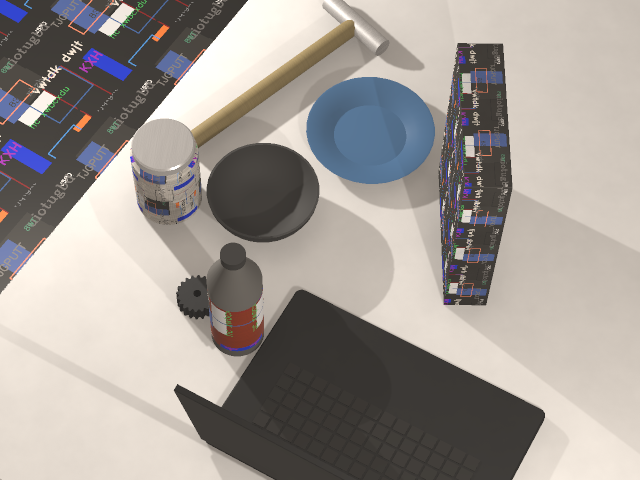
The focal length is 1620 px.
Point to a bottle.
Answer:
(235, 302)

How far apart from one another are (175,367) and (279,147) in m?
0.326

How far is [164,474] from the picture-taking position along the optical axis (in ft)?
6.369

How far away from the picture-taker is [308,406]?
1975 millimetres

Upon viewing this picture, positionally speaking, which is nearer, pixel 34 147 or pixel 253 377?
pixel 253 377

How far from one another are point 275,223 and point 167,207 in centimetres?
14.5

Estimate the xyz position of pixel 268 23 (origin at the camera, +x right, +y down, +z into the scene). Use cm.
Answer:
(-7.2, -30.5, 228.2)

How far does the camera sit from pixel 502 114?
1.866m

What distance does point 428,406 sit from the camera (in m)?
1.978

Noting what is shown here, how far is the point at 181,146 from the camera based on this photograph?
2.019m

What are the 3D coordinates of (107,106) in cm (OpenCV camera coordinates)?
(-41.7, -26.2, 318.1)

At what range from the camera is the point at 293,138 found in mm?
2185

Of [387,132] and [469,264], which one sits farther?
[387,132]

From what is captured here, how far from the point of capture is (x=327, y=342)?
6.626 feet

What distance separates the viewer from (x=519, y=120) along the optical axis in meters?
2.206

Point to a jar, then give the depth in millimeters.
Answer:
[166, 171], 2003 millimeters

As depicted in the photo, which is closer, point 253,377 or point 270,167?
point 253,377

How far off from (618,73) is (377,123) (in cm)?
34.8

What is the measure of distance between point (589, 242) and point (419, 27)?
1.333 feet
